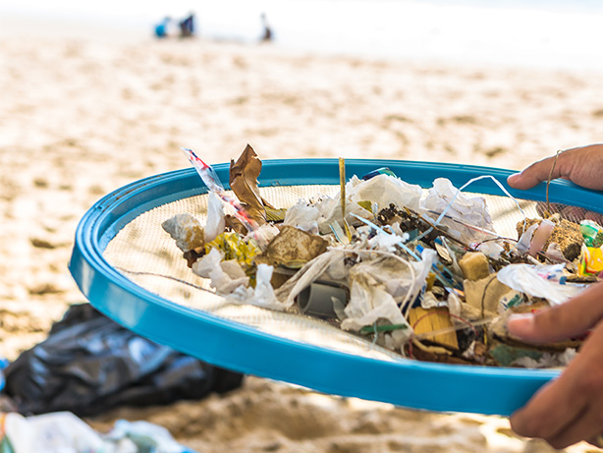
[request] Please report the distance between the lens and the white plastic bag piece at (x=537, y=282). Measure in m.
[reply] 0.731
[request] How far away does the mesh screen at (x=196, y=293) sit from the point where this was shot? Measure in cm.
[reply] 74.4
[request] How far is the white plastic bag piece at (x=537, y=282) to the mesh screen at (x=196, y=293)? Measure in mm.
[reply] 248
